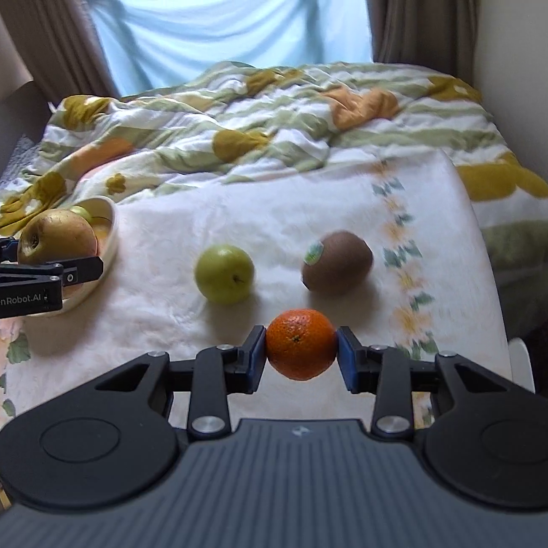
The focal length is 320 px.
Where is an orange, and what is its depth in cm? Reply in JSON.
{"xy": [301, 343], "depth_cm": 12.3}
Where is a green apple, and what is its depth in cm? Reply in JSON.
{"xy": [224, 271], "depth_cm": 25.4}
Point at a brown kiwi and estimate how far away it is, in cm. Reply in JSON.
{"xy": [337, 263], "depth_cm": 25.0}
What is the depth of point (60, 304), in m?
0.135
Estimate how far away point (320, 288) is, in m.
0.257
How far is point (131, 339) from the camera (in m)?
0.270
